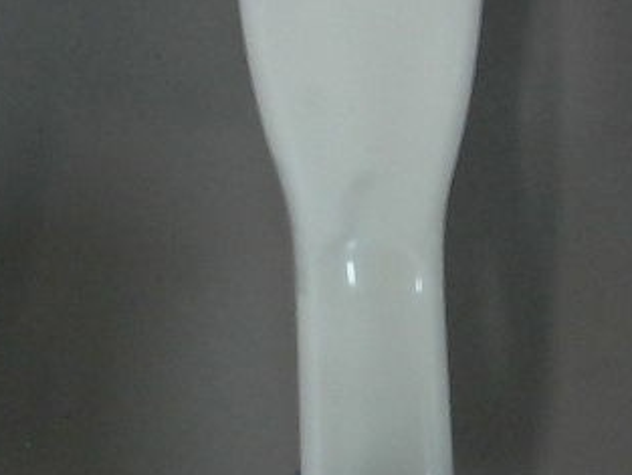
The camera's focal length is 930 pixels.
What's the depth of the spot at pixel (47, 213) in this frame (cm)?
About 21.7 cm
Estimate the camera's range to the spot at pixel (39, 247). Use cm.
About 21.8 cm
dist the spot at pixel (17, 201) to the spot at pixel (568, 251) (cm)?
About 13.1 cm
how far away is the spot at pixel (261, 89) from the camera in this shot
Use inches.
About 5.8 in
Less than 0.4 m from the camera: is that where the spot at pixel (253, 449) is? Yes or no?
Yes
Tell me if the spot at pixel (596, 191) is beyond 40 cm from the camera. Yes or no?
No
